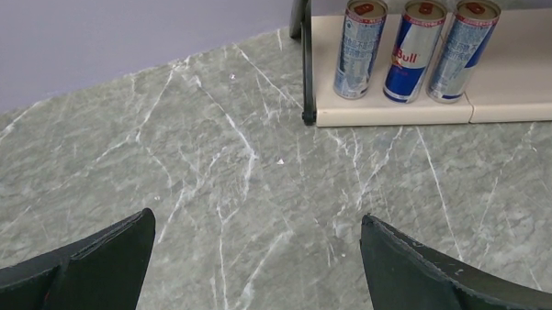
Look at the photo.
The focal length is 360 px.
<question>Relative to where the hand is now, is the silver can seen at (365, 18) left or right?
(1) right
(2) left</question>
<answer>(1)</answer>
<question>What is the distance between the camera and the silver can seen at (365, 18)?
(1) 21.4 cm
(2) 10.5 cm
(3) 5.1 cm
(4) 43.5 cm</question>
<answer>(4)</answer>
